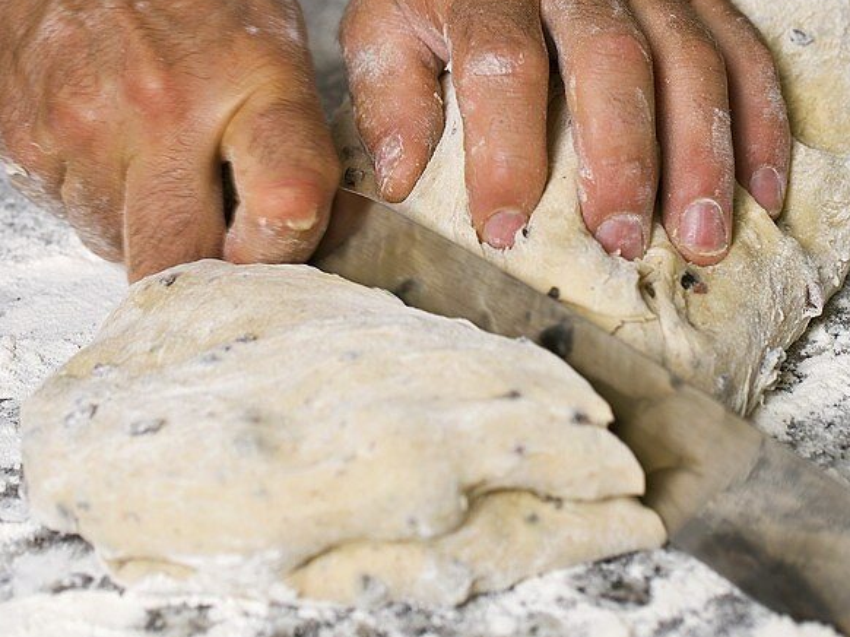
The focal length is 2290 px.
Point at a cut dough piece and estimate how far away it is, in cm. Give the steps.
Location: (323, 443)
Endpoints: (24, 409), (641, 482)
Span in the image = sqrt((641 - 24)**2 + (482 - 409)**2) = 621 px
Real span ~ 18.7 cm
Depth = focal length * real span / span in the image = 2290 * 18.7 / 621 = 69.0 cm
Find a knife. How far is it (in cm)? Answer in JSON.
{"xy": [703, 468], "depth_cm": 69.6}
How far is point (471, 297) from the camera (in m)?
0.756
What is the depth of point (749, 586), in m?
0.688
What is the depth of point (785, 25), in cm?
86.6
